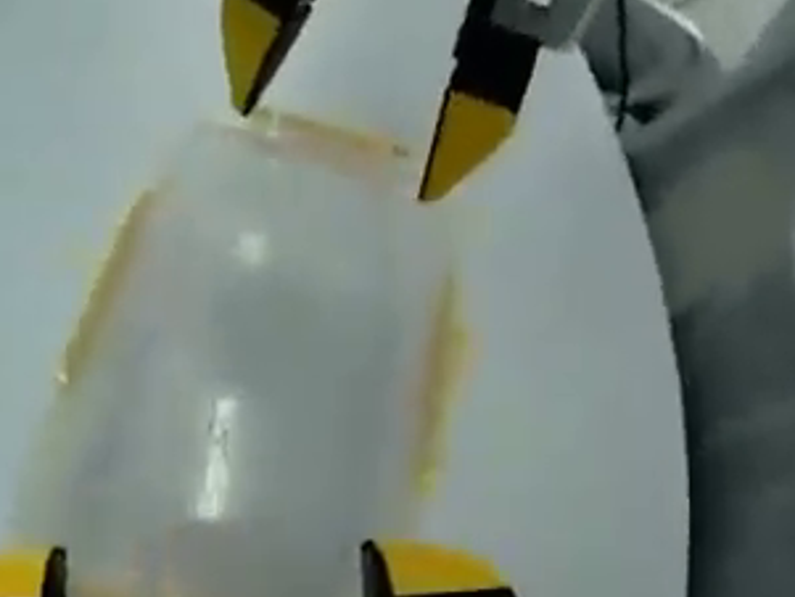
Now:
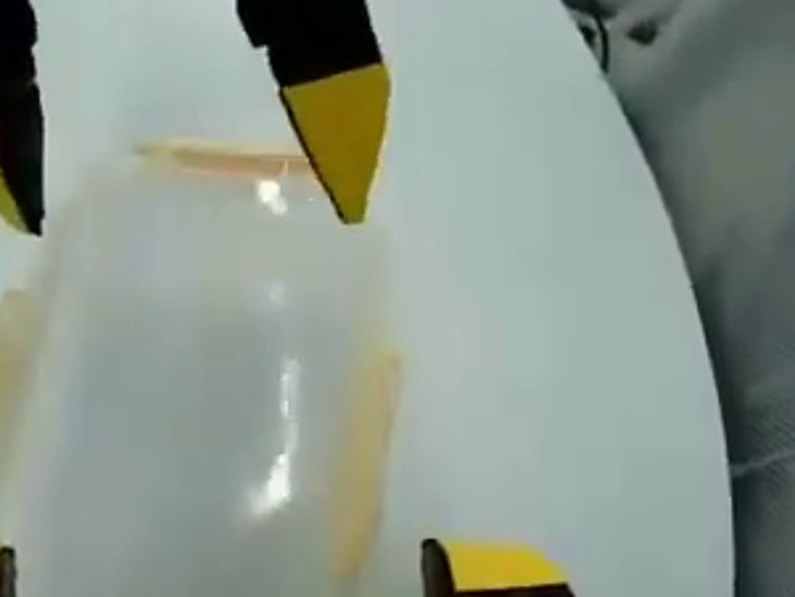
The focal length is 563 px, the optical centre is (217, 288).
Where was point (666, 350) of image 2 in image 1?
[645, 378]
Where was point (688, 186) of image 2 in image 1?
[676, 247]
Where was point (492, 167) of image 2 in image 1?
[517, 198]
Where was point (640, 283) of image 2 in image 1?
[629, 319]
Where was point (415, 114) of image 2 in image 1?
hidden
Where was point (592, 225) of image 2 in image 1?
[594, 263]
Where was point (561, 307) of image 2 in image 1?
[563, 326]
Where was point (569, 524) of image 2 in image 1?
[555, 511]
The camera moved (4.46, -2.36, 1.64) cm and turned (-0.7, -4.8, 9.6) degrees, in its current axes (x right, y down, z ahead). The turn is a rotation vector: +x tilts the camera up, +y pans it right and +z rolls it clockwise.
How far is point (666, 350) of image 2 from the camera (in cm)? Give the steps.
Match in image 1: (645, 378)
Lens distortion: too large to triangulate
Estimated depth ≈ 19.8 cm
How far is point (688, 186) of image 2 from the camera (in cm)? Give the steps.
Match in image 1: (676, 247)
Lens distortion: too large to triangulate
Estimated depth ≈ 23.5 cm
